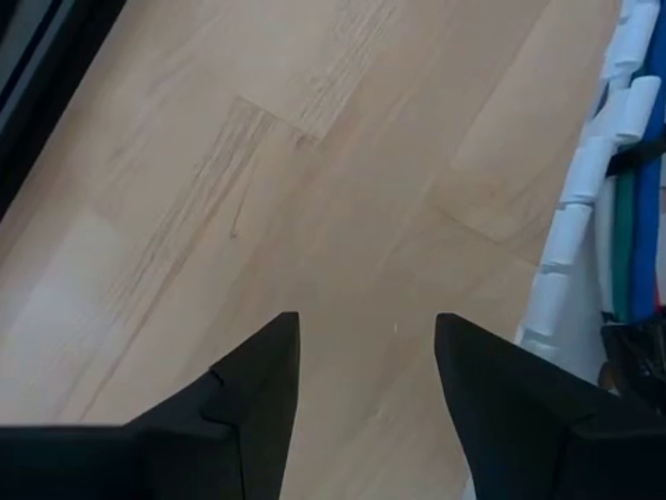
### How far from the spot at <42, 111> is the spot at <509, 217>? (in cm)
18.1cm.

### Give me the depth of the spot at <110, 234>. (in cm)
16.3cm.

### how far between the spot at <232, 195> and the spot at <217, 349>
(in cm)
5.1cm.

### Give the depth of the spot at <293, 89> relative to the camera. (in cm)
14.6cm.

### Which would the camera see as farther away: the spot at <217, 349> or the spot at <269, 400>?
The spot at <217, 349>.

